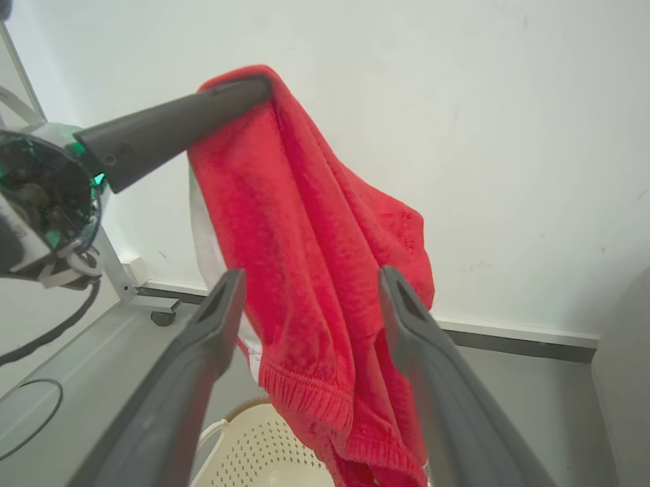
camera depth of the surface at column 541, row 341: 24.0 inches
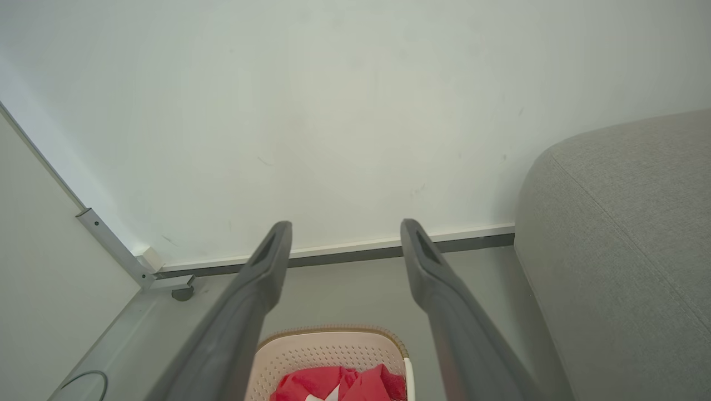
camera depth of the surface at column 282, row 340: 19.4 inches
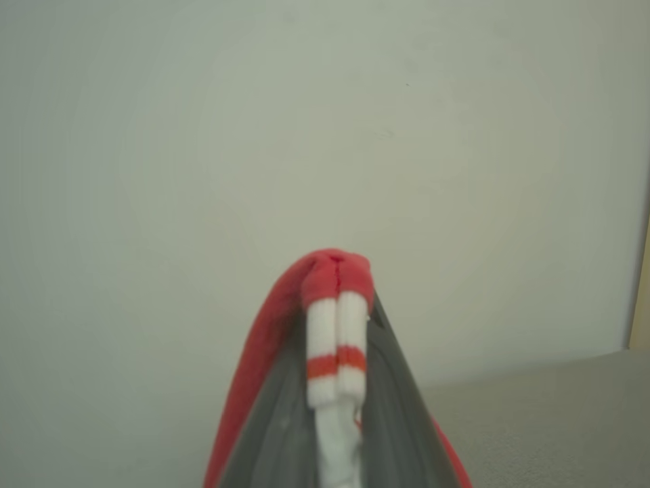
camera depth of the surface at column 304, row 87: 23.3 inches
